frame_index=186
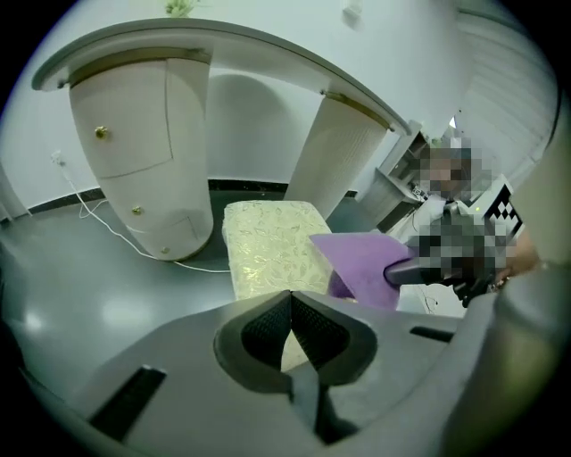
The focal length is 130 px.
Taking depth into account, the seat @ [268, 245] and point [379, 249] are 0.184 m apart.
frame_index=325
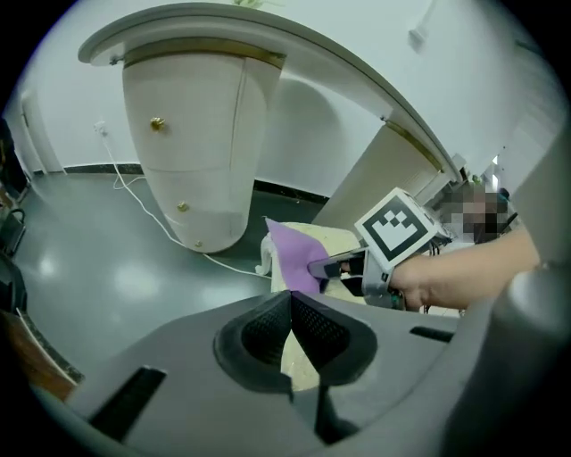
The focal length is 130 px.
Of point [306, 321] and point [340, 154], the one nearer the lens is point [306, 321].
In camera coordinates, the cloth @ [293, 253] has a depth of 0.232 m.
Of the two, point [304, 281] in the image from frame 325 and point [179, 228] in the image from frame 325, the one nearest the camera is point [304, 281] in the image from frame 325.
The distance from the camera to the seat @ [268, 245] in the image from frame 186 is 0.252 m.
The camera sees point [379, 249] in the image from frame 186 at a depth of 0.160 m.
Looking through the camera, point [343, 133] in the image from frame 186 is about 0.383 m away.
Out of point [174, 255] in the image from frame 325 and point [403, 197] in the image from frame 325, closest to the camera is point [403, 197] in the image from frame 325.
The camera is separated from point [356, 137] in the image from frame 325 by 0.667 m.
